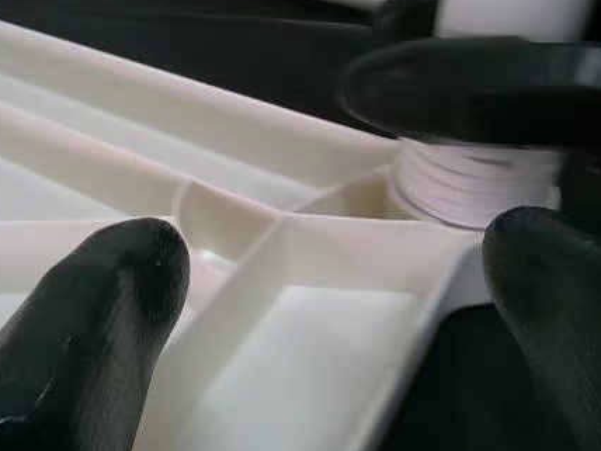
the point at (246, 319) z distance from camera (centimeters): 17
the point at (273, 242)-the point at (296, 138) closer to camera: point at (273, 242)
dist the point at (407, 103) to the point at (247, 311) (centimeters): 8
far object the point at (407, 103) vs the point at (556, 312): point at (407, 103)
estimated depth of the point at (247, 311) (centimeters): 17
true distance the point at (273, 242) to the point at (296, 138) (centimeters): 5
